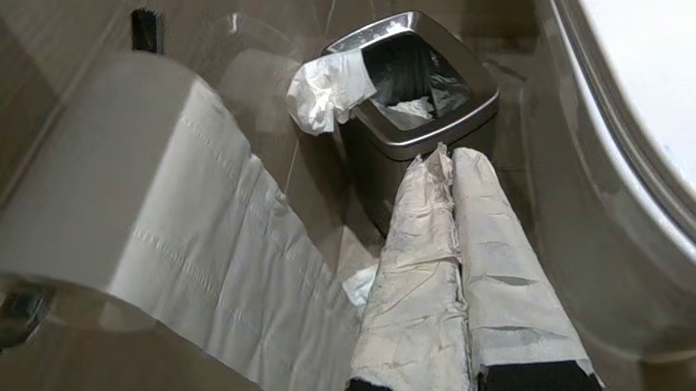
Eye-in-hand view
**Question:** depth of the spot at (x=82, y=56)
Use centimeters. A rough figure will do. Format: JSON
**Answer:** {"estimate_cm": 29}

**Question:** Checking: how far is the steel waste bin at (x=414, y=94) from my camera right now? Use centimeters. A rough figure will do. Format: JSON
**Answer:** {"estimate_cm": 81}

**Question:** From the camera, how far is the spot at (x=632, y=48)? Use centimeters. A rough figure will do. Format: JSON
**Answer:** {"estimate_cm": 40}

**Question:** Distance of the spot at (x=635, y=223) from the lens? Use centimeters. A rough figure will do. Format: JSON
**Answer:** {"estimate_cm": 38}

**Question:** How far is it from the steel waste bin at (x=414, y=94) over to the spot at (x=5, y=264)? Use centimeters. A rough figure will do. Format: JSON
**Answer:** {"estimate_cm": 71}

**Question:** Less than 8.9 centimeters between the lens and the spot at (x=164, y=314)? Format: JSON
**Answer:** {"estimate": false}

